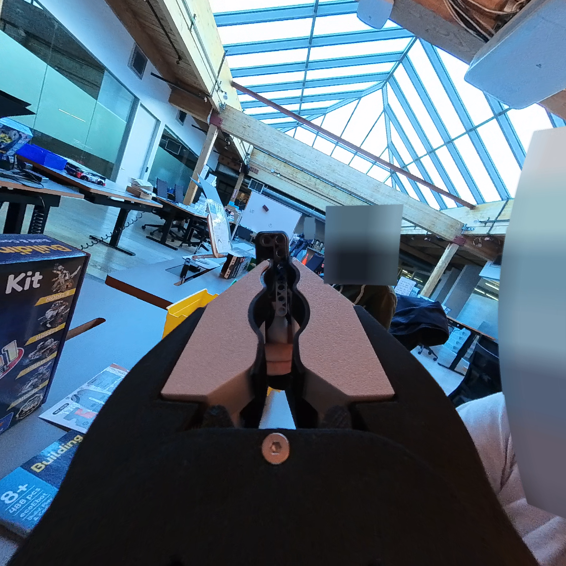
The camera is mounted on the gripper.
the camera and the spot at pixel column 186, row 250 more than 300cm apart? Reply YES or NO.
YES
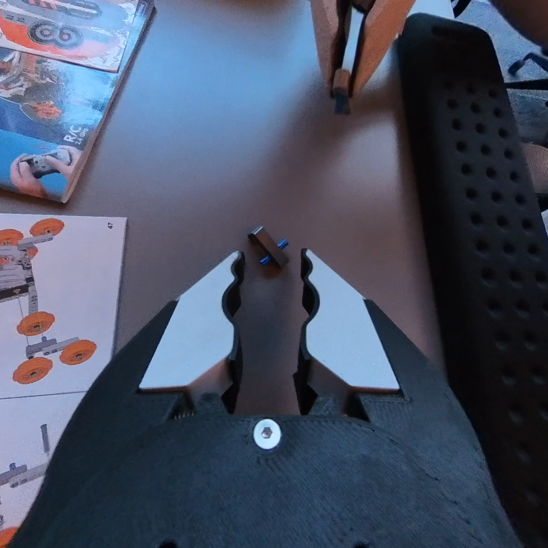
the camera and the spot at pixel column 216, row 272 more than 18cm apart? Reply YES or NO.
NO
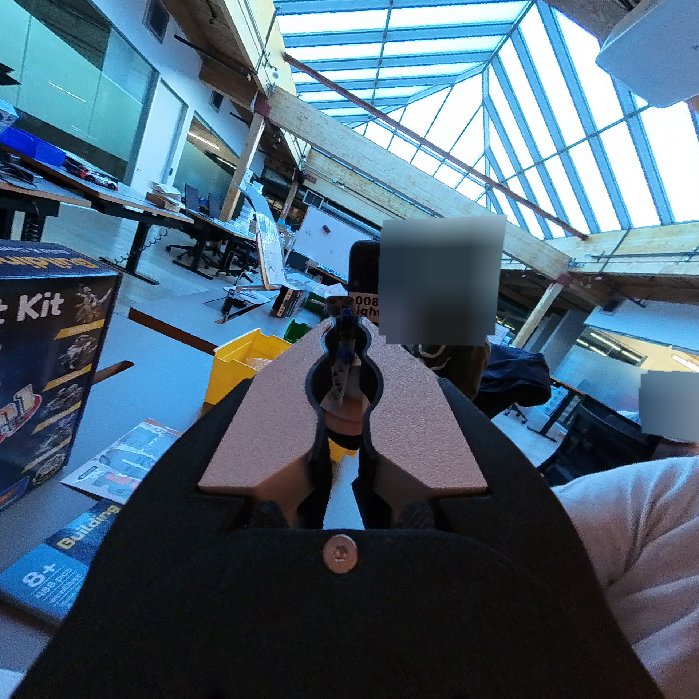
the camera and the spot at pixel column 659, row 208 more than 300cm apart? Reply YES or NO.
YES
